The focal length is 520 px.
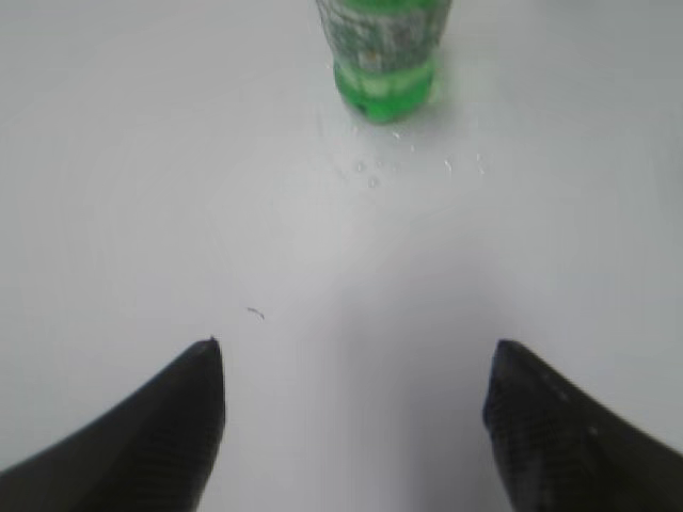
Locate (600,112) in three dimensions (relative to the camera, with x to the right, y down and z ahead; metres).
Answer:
(0.160, -0.080, 0.331)

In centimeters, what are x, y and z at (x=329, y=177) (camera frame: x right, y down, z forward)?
(-1.0, -4.1, 34.4)

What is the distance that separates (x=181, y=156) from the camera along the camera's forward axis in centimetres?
35.4

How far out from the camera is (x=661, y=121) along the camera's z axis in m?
0.328

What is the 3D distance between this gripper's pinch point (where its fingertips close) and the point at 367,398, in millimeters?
225

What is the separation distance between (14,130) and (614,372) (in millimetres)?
425

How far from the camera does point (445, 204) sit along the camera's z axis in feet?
1.103

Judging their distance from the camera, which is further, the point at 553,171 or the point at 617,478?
the point at 553,171

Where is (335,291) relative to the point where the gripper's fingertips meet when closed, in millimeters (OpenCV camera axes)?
(-8, 1, 219)

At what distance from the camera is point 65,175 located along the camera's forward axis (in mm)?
360

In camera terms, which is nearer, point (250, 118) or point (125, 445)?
point (125, 445)

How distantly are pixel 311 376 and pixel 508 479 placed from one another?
0.788ft

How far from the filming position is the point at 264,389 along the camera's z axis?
0.340 m

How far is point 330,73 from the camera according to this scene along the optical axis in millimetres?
349

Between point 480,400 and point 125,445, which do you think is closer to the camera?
point 125,445

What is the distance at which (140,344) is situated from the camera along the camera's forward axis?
1.143 ft

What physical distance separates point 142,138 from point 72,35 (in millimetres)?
90

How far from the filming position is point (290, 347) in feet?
1.115

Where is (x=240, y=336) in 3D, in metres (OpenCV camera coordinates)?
(-0.068, 0.063, 0.343)

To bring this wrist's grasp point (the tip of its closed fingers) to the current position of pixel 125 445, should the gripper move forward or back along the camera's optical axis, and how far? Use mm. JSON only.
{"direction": "back", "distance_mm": 44}

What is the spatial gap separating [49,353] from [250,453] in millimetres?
150

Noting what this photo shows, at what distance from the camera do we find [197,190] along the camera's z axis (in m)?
0.351

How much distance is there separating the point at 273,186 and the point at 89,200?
127 mm

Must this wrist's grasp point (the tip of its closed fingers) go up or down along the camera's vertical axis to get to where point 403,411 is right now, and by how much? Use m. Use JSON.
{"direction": "down", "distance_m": 0.075}

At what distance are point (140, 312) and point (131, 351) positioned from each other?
2.6 cm
